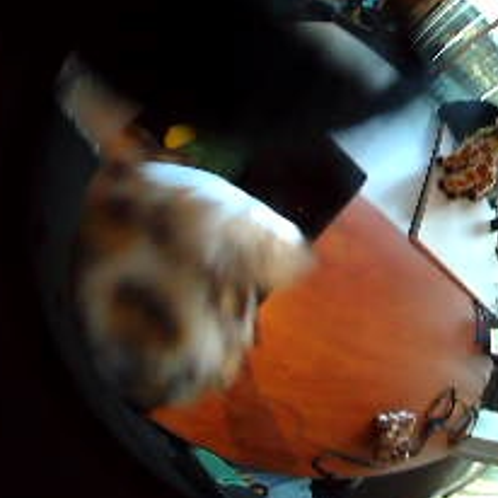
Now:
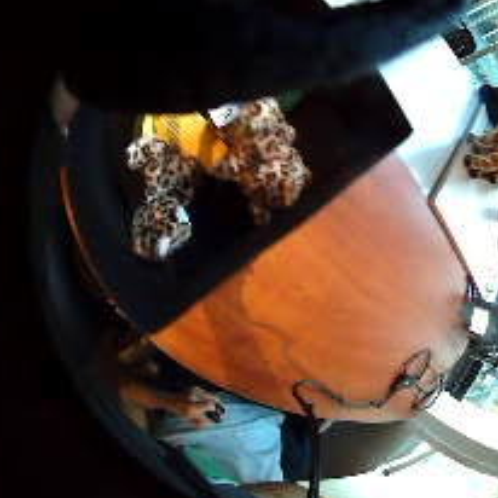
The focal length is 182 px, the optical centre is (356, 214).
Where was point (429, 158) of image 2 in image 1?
[399, 195]
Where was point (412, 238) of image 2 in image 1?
[401, 283]
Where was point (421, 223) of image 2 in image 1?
[408, 264]
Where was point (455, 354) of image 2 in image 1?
[482, 380]
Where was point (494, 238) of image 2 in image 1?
[490, 251]
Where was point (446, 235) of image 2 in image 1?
[438, 267]
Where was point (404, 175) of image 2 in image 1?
[376, 221]
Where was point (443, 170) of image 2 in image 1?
[418, 203]
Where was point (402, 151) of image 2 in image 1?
[365, 197]
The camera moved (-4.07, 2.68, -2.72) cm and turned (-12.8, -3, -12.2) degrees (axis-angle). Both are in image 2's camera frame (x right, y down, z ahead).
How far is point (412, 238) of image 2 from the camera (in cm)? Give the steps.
In image 1: (401, 283)
Lens distortion: small
Without the rotation = (401, 283) rotated by (12.8, 3, 12.2) degrees = (397, 249)
Disparity in x = 397 − 412 = -15 px
Pixels from centre = 397 − 356 = 41 px
Depth = (focal length × move right − pixels from centre × move ahead) ÷ disparity = (182 × (-4.07) − 41 × (-2.72)) ÷ (-15) = (-740.74 − (-111.52)) ÷ (-15) = -629.22 ÷ (-15) = 41.9 cm
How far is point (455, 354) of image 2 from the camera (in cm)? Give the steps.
In image 1: (482, 380)
Lens distortion: too large to triangulate
Depth ≈ 59.2 cm
